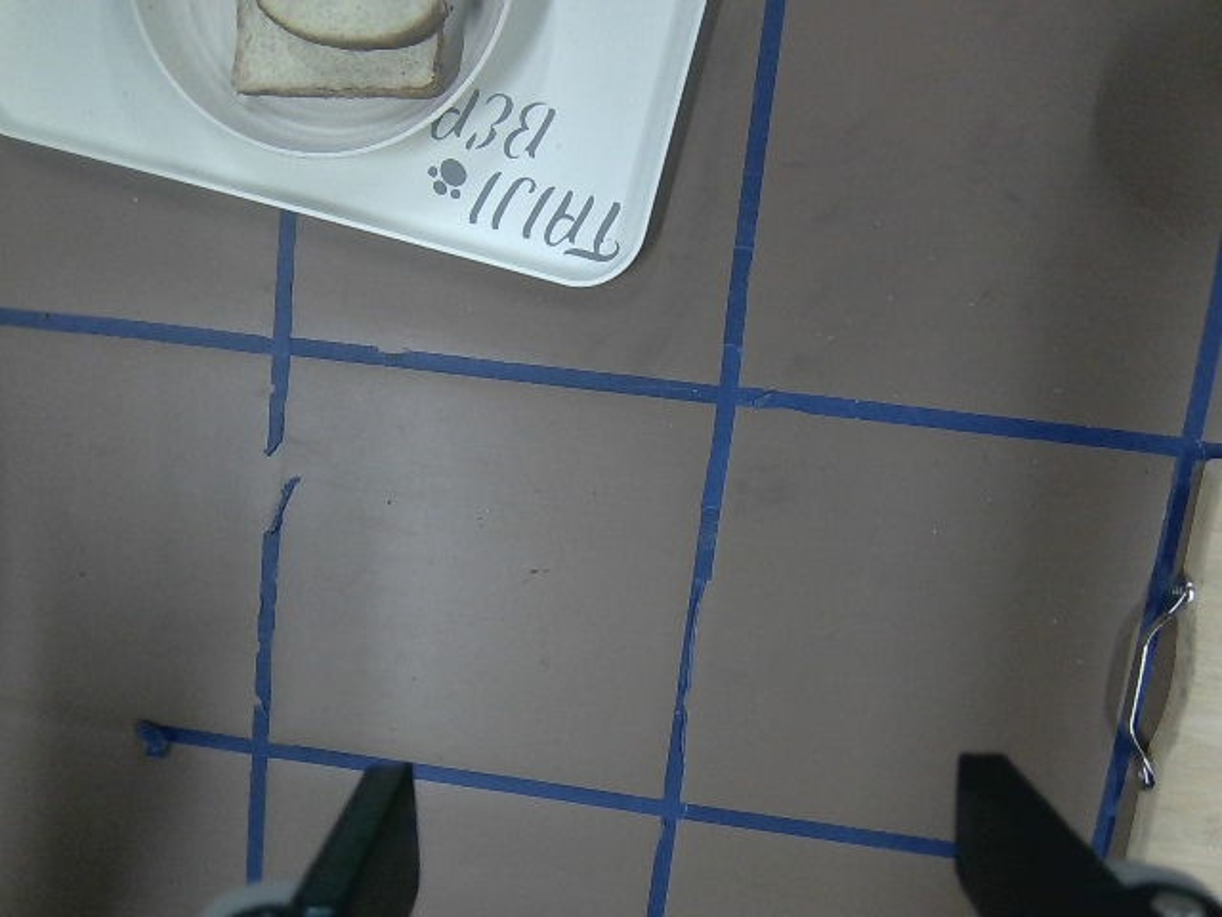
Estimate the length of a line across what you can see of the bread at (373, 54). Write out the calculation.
Actual size ~ 11.5 cm
Edge pixels: (236, 46), (459, 60)
Apparent size = sqrt((459 - 236)**2 + (60 - 46)**2) = 223 px
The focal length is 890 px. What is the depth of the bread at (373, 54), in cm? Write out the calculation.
Depth = focal length * actual size / apparent size = 890 * 11.5 / 223 = 45.9 cm
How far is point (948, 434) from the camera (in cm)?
46.2
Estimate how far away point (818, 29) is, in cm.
43.9
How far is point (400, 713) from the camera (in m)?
0.51
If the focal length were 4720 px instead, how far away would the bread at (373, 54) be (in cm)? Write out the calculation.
Depth = focal length * actual size / apparent size = 4720 * 11.5 / 223 = 243.4 cm
